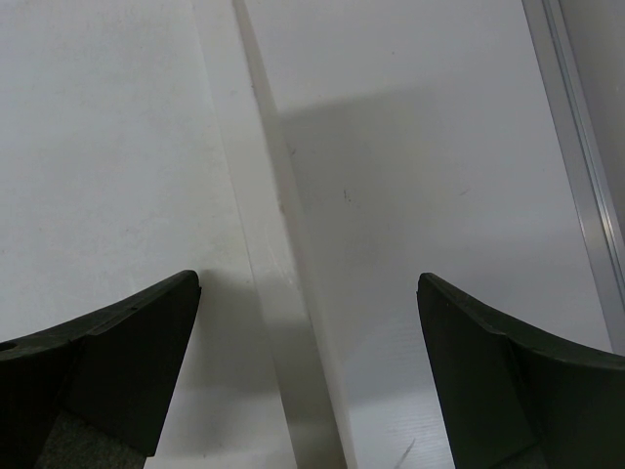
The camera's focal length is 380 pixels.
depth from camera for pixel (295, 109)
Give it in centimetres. 41.4
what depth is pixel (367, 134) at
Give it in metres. 0.408
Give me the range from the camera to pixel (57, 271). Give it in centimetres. 15.6
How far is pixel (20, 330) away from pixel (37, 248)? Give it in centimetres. 3.4
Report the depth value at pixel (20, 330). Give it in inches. 6.0
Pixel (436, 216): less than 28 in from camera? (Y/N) Y
